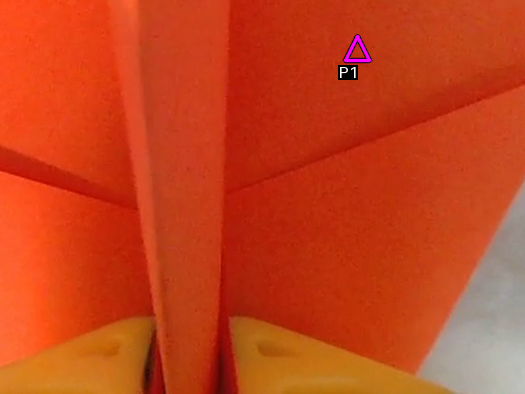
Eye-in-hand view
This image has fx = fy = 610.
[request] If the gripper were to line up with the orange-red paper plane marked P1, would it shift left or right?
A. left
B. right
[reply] B
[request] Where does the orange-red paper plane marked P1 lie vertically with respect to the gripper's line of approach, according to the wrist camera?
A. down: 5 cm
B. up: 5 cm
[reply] B
